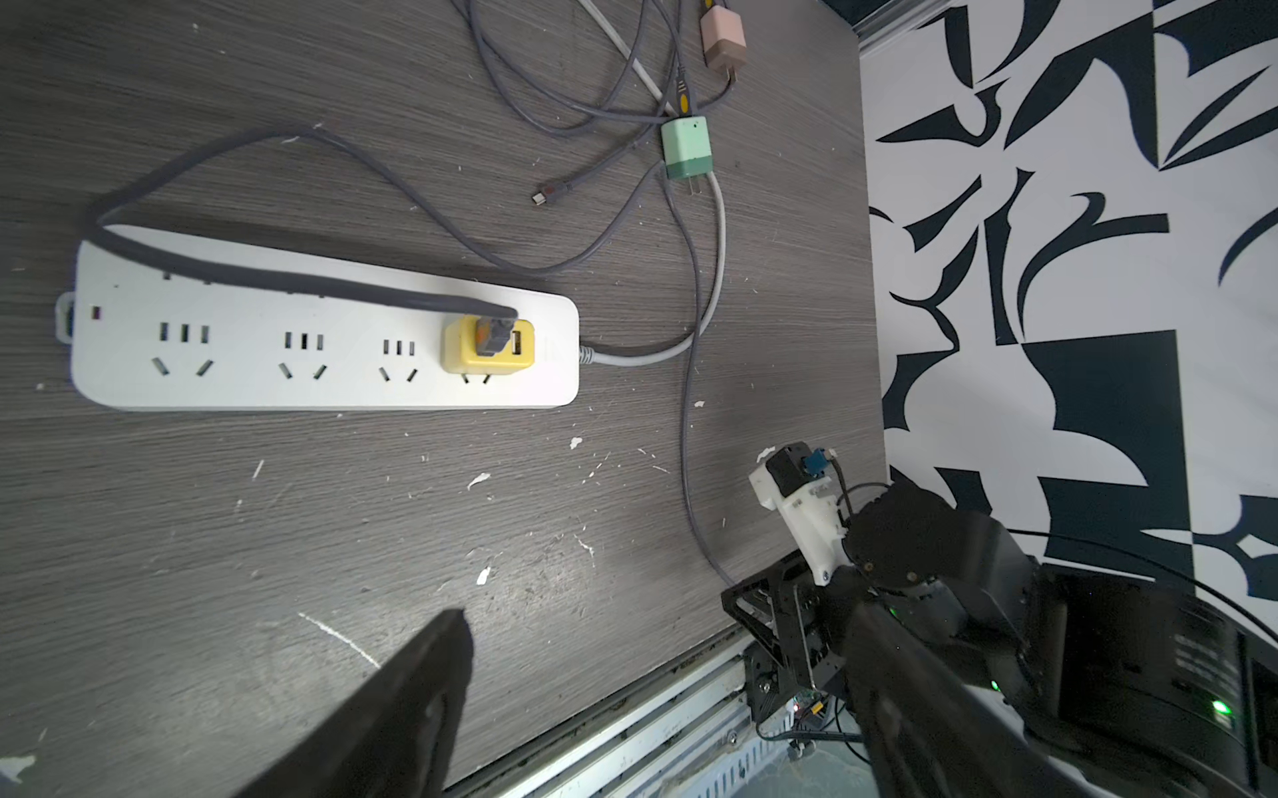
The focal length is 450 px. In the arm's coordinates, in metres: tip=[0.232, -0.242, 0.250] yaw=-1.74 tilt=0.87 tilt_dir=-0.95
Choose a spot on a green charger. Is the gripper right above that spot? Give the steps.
Green charger: pixel (685, 134)
Where the gripper would land: (408, 508)
Gap right in the image ≈ 0.201 m
Gap up in the image ≈ 0.291 m
Image right, in the arm's axes = (cos(yaw), sin(yaw)) = (cos(-1.74), sin(-1.74)) = (-0.168, -0.986)
Image up, in the arm's axes = (-sin(yaw), cos(yaw)) = (0.986, -0.168)
Move = gap right · image right + gap up · image up = 0.201 · (-0.168, -0.986) + 0.291 · (0.986, -0.168) = (0.253, -0.247) m
Target = tip + move = (0.232, -0.242) + (0.253, -0.247) = (0.485, -0.489) m
Length of the move = √(0.253² + (-0.247)²) = 0.354 m
Lined up (within 0.02 m)? 0.354 ≥ 0.02, so no
